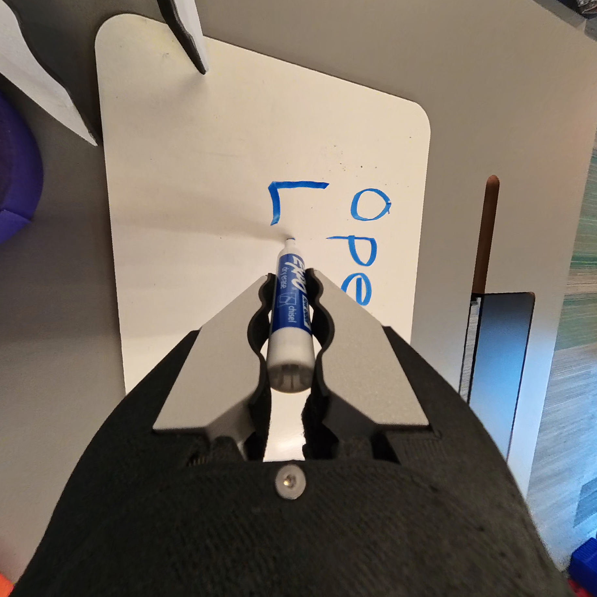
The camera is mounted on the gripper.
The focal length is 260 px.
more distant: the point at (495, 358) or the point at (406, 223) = point at (495, 358)
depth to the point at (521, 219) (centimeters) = 28.7
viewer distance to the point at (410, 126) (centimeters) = 21.3
